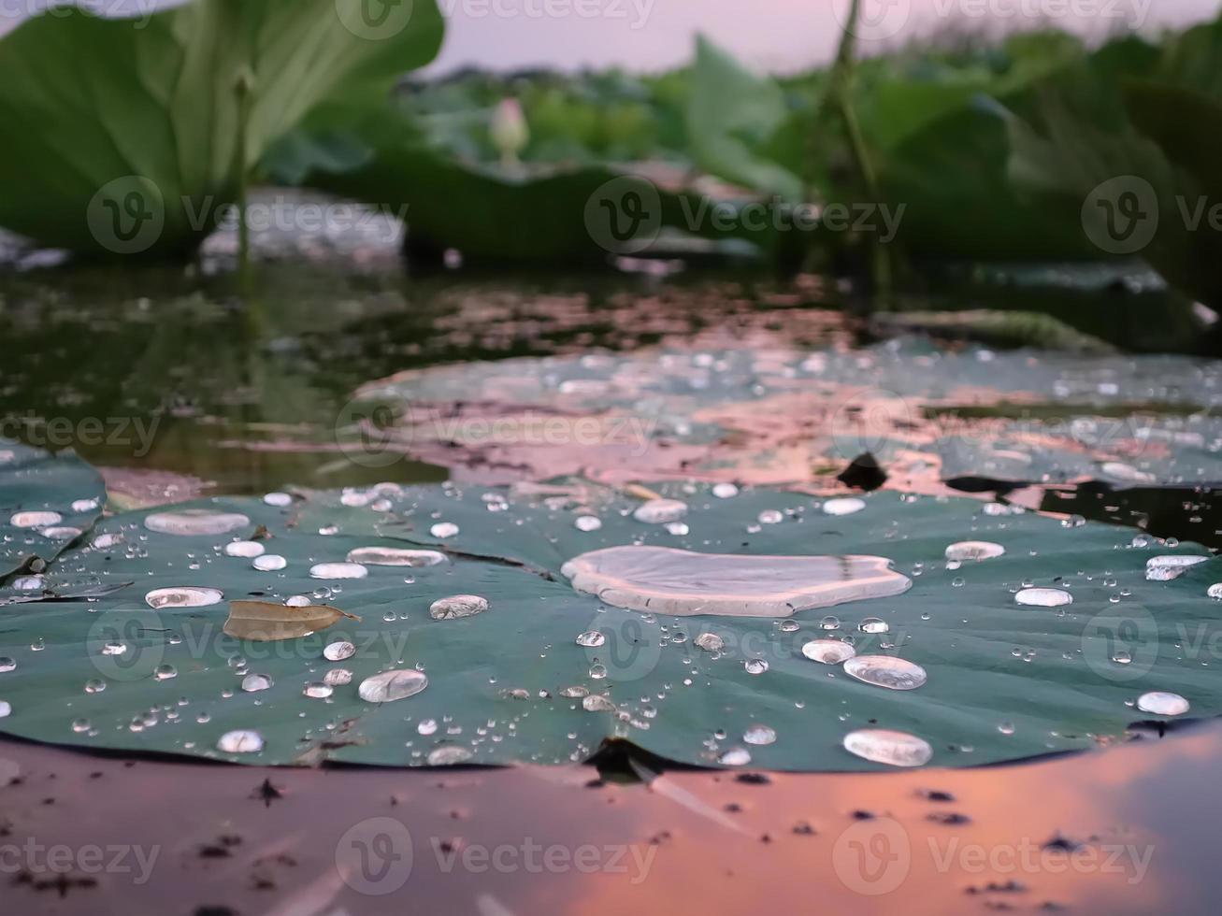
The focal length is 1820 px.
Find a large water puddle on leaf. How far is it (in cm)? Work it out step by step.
Pixel: (728, 580)
Opposite edges: (562, 570), (910, 585)
Span in the image = √((910 - 562)² + (585 - 570)²) = 348 px
True span ≈ 7.5 cm
Depth = focal length × true span / span in the image = 1820 × 7.5 / 348 = 39.2 cm
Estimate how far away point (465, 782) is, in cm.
32.2
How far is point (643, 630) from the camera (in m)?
0.362
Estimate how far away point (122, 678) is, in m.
0.343
